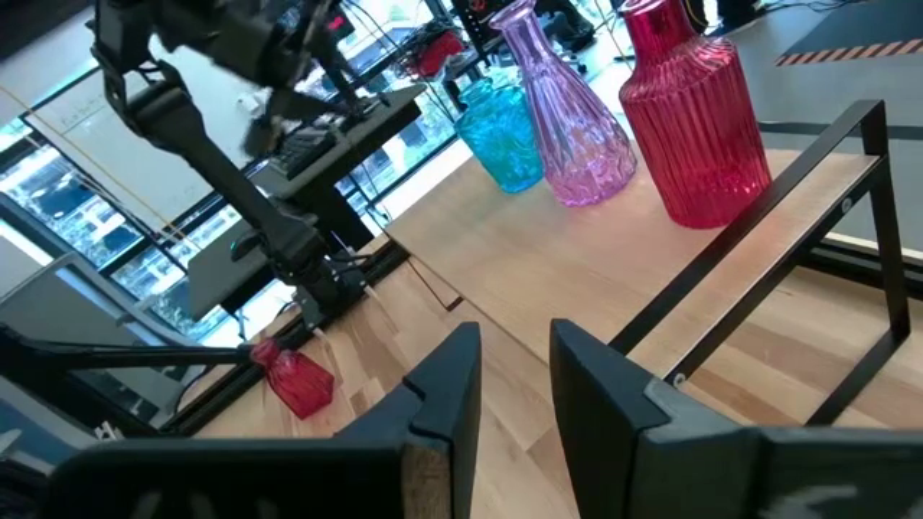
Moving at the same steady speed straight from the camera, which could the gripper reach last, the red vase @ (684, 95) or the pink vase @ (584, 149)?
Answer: The pink vase.
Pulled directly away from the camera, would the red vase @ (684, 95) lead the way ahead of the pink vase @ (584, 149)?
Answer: No.
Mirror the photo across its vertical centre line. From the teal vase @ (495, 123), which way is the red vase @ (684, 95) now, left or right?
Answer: Left.
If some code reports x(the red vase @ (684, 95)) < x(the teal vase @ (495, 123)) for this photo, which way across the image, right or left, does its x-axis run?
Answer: Left.
